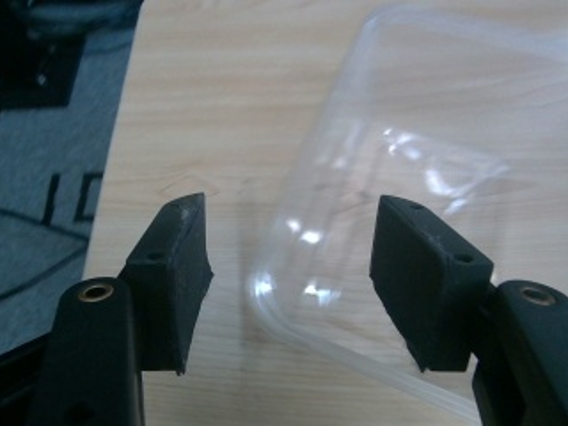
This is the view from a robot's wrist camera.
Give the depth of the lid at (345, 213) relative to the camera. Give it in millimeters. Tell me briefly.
Around 206 millimeters.

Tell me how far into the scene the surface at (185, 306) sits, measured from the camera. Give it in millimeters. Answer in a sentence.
It's 83 millimeters away.

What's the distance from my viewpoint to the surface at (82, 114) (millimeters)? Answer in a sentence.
That's 1067 millimeters.

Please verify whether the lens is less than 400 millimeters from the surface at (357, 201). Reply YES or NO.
YES

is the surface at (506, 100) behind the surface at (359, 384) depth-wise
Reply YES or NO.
YES

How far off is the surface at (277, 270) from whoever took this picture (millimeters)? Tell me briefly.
About 188 millimeters.

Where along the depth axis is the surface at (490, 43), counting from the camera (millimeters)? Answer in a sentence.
I'd estimate 281 millimeters.

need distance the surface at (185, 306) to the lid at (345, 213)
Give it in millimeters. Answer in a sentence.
That's roughly 136 millimeters.

